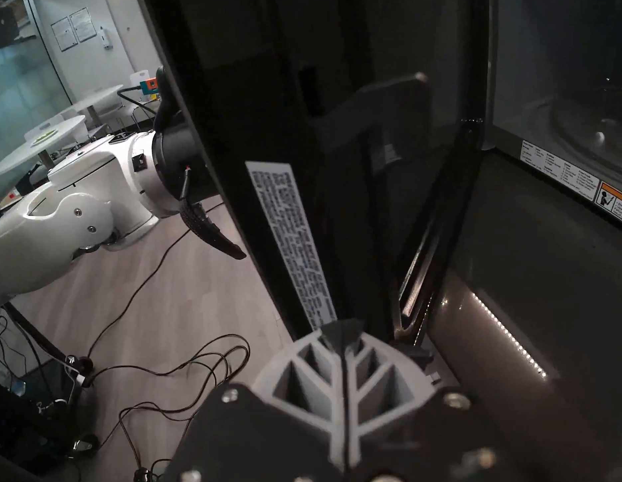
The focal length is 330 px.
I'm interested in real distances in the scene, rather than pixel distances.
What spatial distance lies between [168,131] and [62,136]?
269.6cm

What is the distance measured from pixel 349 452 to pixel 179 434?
132.3cm

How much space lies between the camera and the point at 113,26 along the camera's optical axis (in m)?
3.74

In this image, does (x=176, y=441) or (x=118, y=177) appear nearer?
(x=118, y=177)

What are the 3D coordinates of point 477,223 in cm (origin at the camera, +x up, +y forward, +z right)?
(2.0, 33.6, 18.2)

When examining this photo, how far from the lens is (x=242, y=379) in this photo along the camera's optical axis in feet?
3.99

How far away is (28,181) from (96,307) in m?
2.18

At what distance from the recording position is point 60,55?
3.62 meters

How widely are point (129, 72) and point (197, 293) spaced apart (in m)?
4.00

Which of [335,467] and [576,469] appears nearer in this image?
[335,467]

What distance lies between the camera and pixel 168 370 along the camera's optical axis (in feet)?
4.40

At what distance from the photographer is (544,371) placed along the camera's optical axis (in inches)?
8.03

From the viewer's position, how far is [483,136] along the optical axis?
1.386 feet

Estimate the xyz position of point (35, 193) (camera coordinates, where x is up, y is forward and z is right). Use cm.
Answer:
(4.8, 29.9, -27.8)

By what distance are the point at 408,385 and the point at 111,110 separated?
16.266 ft

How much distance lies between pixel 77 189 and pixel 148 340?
4.744 feet

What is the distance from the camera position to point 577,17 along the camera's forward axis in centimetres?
34.9

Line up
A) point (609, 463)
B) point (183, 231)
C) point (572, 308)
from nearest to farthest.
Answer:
point (609, 463), point (572, 308), point (183, 231)

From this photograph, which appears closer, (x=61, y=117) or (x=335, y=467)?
(x=335, y=467)

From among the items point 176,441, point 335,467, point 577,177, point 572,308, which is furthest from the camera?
point 176,441

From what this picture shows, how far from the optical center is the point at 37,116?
3.31m

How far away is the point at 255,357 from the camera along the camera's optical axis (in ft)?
4.21

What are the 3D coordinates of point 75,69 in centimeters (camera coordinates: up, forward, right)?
(221.6, 379.0, -309.6)
